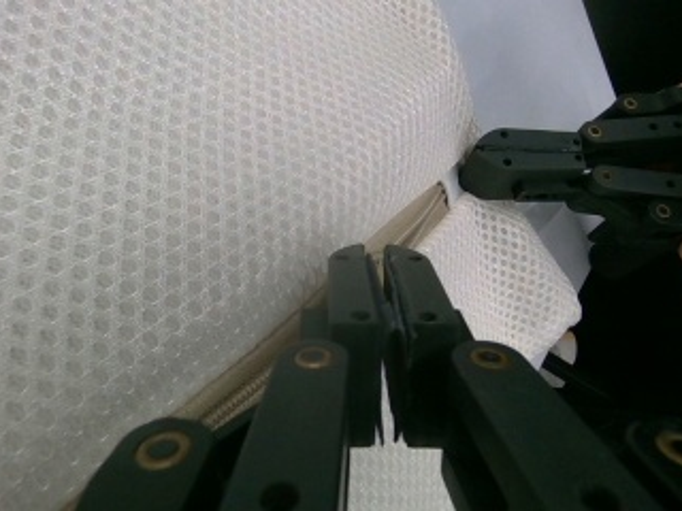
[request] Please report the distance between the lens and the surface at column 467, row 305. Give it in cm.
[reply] 16.2
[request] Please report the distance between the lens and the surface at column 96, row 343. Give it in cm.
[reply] 9.1
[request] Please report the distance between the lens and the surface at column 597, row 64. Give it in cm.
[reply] 31.9
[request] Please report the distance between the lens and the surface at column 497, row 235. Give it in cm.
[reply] 18.1
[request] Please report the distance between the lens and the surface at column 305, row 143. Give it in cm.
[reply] 12.5
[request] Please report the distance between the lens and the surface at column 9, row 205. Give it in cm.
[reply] 8.8
